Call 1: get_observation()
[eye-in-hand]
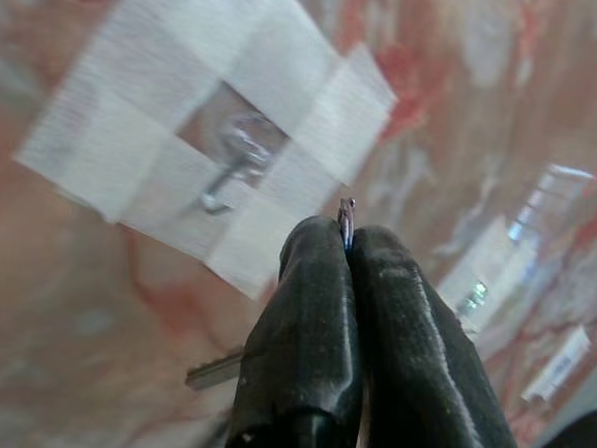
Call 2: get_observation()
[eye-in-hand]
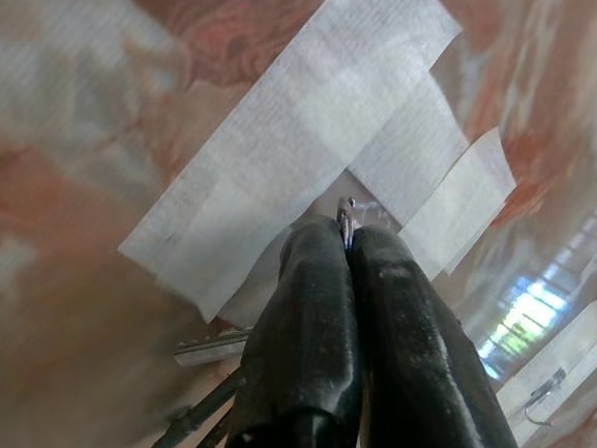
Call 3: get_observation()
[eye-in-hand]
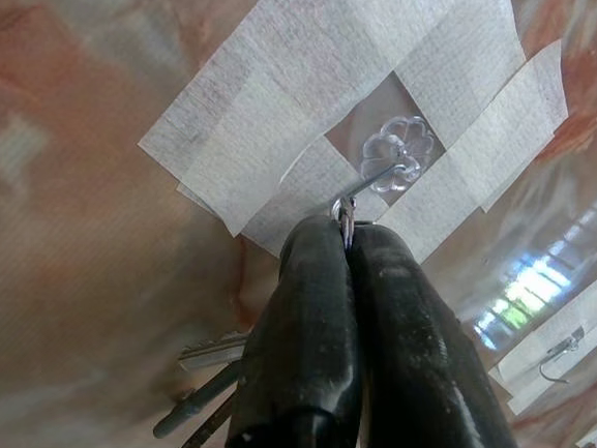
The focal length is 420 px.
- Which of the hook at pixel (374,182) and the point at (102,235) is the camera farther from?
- the hook at pixel (374,182)
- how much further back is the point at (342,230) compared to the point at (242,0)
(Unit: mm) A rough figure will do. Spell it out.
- twenty-two millimetres
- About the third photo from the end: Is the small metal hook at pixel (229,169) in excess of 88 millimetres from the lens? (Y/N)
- Y
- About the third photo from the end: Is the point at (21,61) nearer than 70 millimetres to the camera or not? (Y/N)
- N
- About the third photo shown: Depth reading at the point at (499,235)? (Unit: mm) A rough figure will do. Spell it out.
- one hundred fifty-six millimetres
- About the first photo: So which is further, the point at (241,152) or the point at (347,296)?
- the point at (241,152)
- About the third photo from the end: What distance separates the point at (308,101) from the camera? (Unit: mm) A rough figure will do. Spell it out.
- one hundred forty-nine millimetres
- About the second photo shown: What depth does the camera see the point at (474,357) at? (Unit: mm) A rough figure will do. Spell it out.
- sixty-two millimetres
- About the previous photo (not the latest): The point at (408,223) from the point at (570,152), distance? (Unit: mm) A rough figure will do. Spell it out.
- seventy-five millimetres
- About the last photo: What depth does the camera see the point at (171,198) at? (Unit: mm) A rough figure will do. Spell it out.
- ninety-nine millimetres
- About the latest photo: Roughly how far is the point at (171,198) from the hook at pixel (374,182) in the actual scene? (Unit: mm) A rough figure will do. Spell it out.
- fifty-six millimetres
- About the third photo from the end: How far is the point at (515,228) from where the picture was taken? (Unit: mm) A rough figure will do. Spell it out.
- two hundred sixty-three millimetres
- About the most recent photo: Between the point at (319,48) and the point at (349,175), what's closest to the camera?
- the point at (319,48)
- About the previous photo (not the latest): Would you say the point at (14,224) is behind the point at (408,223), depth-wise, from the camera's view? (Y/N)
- N
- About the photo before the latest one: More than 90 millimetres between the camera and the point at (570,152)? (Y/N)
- Y
